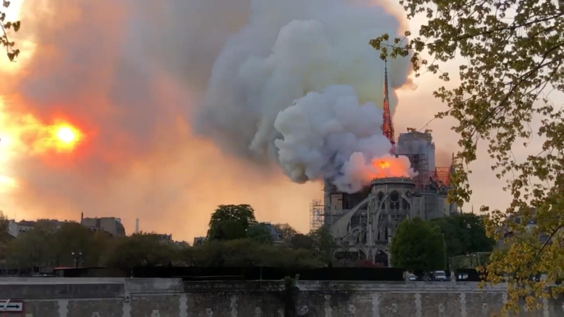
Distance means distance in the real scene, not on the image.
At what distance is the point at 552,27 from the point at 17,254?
69.8 m

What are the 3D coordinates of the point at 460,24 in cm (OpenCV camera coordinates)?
(347, -261, 1420)

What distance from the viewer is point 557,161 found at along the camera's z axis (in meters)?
15.5

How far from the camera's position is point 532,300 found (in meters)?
16.4

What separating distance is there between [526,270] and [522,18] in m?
5.47

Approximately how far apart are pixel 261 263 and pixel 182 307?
18288 mm

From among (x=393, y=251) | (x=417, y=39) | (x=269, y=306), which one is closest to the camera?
(x=417, y=39)

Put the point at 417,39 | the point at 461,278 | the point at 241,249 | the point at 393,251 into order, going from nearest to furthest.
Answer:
1. the point at 417,39
2. the point at 461,278
3. the point at 241,249
4. the point at 393,251

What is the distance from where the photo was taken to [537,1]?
13.8 meters

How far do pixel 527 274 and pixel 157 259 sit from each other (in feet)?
128

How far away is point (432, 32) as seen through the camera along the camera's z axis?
14.4 metres

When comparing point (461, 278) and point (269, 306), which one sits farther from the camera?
point (461, 278)

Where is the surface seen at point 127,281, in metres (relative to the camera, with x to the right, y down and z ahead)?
(-7.00, 5.60, 33.03)

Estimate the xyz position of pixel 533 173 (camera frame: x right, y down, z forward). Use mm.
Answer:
(5350, 315, 15492)

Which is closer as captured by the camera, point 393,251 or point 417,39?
point 417,39

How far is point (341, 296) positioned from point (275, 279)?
13.4 ft

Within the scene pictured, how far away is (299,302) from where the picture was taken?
36562mm

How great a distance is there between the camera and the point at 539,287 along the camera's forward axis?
1591 cm

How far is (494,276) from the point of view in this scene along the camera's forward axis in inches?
632

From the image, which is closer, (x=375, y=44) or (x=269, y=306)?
(x=375, y=44)

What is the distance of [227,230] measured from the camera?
78.1m

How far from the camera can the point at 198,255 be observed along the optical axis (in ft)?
174

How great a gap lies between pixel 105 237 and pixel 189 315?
47.7 metres
